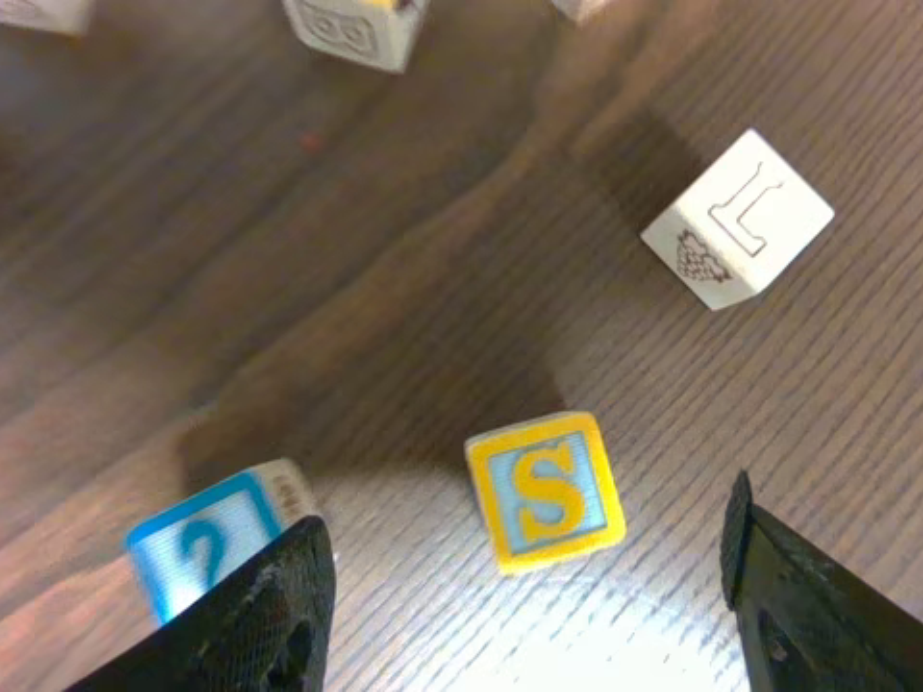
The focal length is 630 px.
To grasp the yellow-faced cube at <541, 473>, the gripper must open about 2.9 cm.
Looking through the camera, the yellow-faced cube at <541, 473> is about 13.8 cm away.
